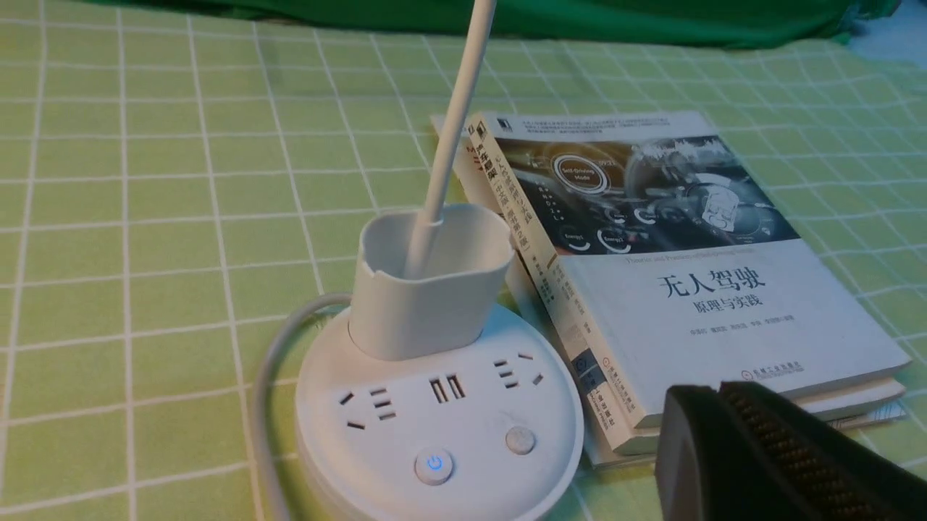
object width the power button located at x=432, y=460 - 1.6 cm
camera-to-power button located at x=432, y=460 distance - 27.0 cm
